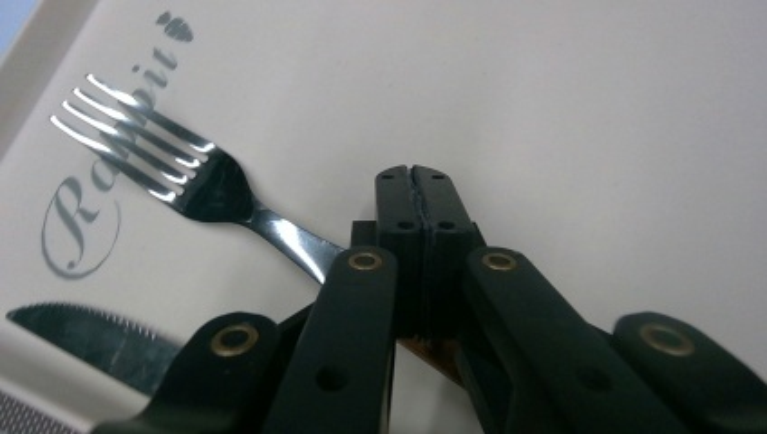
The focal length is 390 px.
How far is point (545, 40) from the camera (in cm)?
12.3
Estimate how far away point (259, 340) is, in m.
0.06
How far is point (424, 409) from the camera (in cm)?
9.4
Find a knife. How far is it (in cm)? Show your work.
Position in the image: (118, 346)
Edges: (79, 357), (104, 311)
Apparent size = √((104 - 79)² + (357 - 311)²) = 52 px
Real size ≈ 1.4 cm
Depth = focal length × real size / apparent size = 390 × 1.4 / 52 = 10.5 cm
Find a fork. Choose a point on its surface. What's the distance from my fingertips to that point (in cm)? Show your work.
Where the fingertips would meet: at (400, 200), depth ≈ 10.8 cm
Fork: at (185, 170), depth ≈ 12.9 cm
Ahead = object depth - fingertip depth = 12.9 - 10.8 = 2.1 cm
Right of the fingertips ≈ -7.0 cm
Down from the fingertips ≈ -1.1 cm
Total distance = √(ahead² + right² + down²) = √(2.1² + (-7.0)² + (-1.1)²) = 7.4 cm
